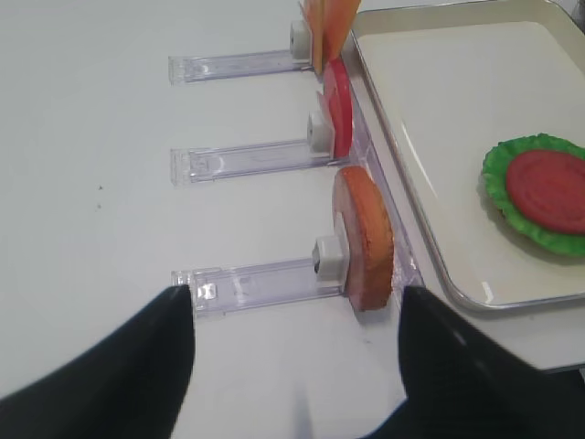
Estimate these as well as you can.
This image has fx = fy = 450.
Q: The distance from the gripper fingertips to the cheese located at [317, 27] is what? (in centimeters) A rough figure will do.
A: 37 cm
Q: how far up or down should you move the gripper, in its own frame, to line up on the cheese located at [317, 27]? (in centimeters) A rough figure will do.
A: up 7 cm
